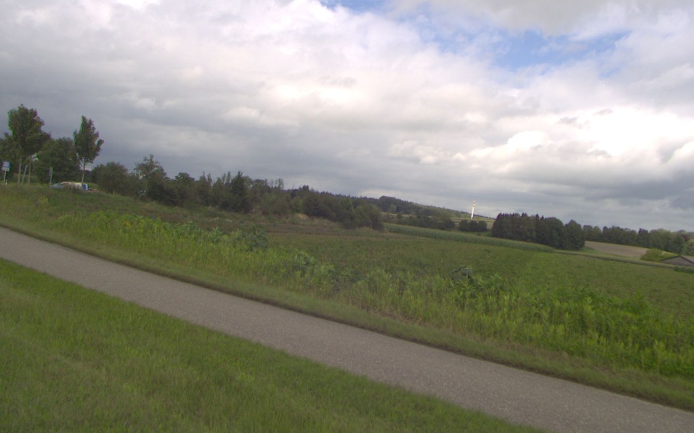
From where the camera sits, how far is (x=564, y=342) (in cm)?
784

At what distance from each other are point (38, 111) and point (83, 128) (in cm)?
636

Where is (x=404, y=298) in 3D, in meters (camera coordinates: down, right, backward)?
(1.56, 1.15, -9.95)

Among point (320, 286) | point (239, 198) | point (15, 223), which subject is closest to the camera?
point (320, 286)

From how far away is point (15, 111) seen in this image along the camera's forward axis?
44106mm

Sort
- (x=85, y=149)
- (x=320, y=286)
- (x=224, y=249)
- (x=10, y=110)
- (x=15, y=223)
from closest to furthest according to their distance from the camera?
(x=320, y=286), (x=224, y=249), (x=15, y=223), (x=10, y=110), (x=85, y=149)

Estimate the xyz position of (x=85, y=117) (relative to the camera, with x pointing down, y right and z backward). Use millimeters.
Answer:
(-9539, -26335, -51472)

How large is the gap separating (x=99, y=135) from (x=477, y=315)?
51929 mm

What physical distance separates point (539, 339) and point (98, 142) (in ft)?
172

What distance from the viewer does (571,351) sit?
7.73m

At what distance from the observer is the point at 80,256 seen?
12633 millimetres

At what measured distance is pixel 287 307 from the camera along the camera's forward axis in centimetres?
912

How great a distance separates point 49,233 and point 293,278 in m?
9.64

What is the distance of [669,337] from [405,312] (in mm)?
4377

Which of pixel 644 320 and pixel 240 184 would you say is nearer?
pixel 644 320

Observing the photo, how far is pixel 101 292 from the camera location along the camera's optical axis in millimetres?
7837

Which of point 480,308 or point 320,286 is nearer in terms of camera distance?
point 480,308

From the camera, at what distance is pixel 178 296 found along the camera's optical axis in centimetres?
886

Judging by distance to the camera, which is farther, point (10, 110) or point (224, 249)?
point (10, 110)

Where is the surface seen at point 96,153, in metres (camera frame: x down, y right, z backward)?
(-6.13, -25.22, -51.53)

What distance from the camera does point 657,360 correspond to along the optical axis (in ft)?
24.1

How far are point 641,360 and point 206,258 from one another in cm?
1031

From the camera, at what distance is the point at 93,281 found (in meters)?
9.24
